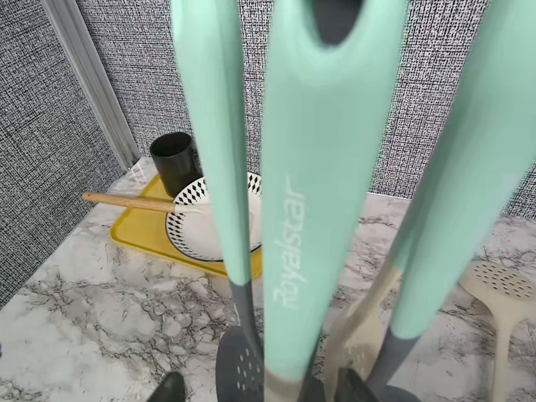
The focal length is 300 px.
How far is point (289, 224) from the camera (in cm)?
6.7
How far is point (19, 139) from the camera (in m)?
0.548
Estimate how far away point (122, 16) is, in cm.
56.2
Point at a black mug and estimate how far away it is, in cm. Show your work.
Location: (171, 151)
Edges: (166, 134), (186, 185)
Size in the image = √((186 - 166)² + (185 - 134)²) = 55 px
Real size ≈ 10.7 cm
Distance from the camera = focal length × real size / size in the image = 300 × 10.7 / 55 = 58.4 cm
